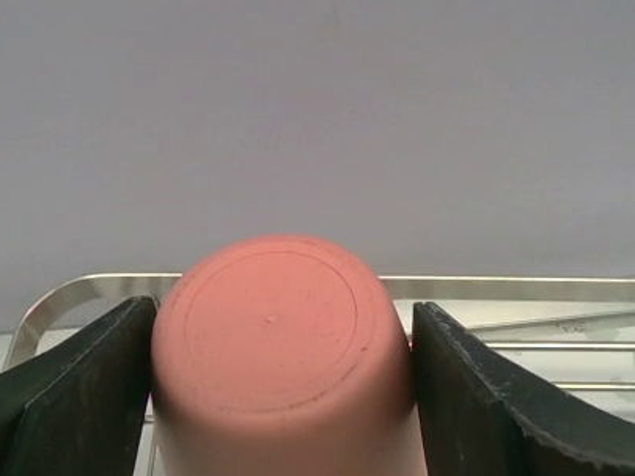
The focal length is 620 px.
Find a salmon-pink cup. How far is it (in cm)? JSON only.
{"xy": [288, 429], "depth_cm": 11.7}
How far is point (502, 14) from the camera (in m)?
0.21
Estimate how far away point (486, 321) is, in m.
0.31
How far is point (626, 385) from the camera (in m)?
0.28
